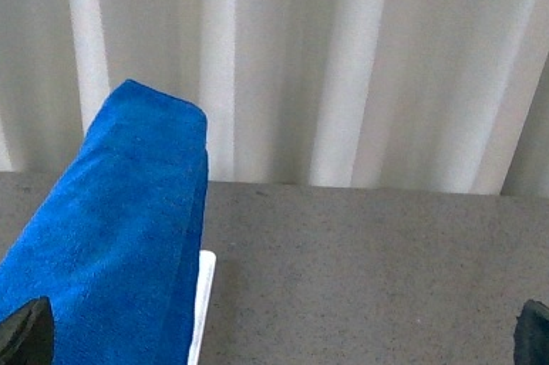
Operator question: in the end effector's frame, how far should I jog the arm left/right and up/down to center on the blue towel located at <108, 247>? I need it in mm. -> 78 mm to the left, 121 mm down
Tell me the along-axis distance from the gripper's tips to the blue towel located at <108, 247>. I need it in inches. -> about 7.9 in
